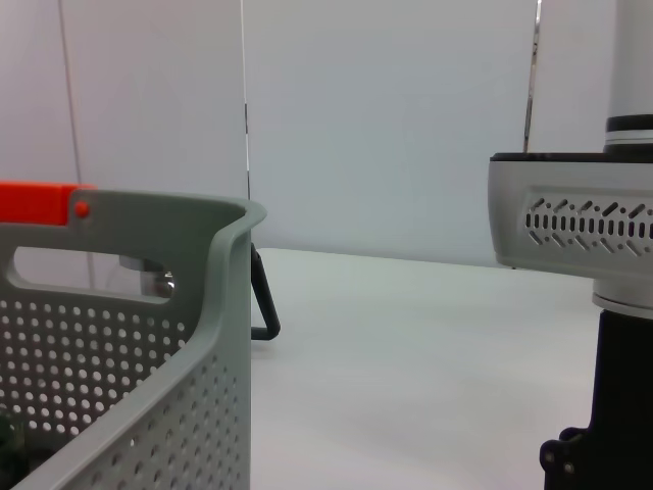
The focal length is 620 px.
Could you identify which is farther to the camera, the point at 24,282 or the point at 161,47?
the point at 161,47

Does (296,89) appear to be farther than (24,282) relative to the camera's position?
Yes

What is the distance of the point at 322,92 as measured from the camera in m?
0.85

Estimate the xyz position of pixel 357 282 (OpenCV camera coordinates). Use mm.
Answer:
(48, 42, 772)

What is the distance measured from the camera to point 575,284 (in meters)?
0.77

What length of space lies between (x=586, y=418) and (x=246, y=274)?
1.049ft

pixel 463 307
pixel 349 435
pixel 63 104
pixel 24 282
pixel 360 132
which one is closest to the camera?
pixel 24 282

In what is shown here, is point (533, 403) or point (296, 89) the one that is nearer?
point (533, 403)

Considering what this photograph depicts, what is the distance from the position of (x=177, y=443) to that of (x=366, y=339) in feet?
1.28

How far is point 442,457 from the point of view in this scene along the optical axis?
0.43 metres

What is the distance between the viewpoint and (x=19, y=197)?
1.195ft

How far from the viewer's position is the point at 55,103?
533mm

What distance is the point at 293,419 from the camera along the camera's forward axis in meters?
0.47

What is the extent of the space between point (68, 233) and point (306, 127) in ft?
1.82

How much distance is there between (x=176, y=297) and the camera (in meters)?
0.35

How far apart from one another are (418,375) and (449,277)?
27.2cm

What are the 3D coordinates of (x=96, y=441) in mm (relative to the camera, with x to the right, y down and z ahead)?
(-62, 54, 175)

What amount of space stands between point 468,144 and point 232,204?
56.5 cm

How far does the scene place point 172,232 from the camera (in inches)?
13.19

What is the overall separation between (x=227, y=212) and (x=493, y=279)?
54.1cm

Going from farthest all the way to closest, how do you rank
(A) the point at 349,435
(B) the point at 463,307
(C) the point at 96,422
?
(B) the point at 463,307, (A) the point at 349,435, (C) the point at 96,422

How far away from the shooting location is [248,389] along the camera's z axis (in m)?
0.31

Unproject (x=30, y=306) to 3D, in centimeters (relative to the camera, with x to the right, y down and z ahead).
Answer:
(-17.5, 3.5, 38.0)
